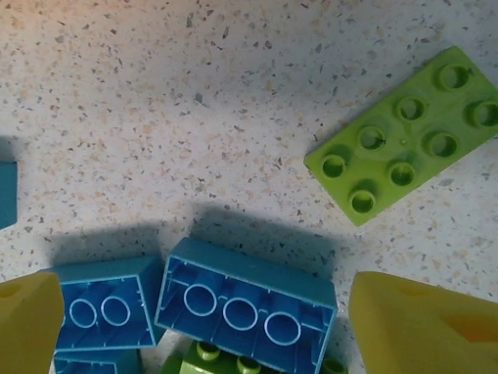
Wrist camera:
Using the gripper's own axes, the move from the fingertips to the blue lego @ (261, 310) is 1 inch right, 2 inches down and 1 inch forward.
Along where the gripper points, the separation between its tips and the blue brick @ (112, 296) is 2 inches.
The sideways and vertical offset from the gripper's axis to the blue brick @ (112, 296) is 1 inch left and 2 inches down.
